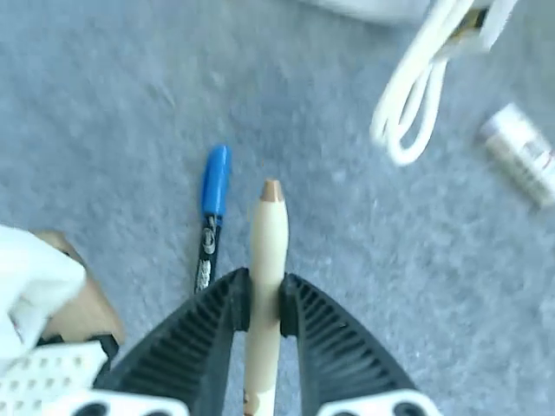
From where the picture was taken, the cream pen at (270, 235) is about 11 centimetres away.
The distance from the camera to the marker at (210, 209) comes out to 22 centimetres.
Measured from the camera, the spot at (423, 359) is 21 centimetres away.
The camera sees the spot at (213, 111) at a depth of 24 centimetres.
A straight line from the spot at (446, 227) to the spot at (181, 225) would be 15 centimetres long.
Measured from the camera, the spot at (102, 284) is 22 centimetres away.
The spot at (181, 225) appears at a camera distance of 23 centimetres.
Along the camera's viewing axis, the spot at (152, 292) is 22 centimetres out.
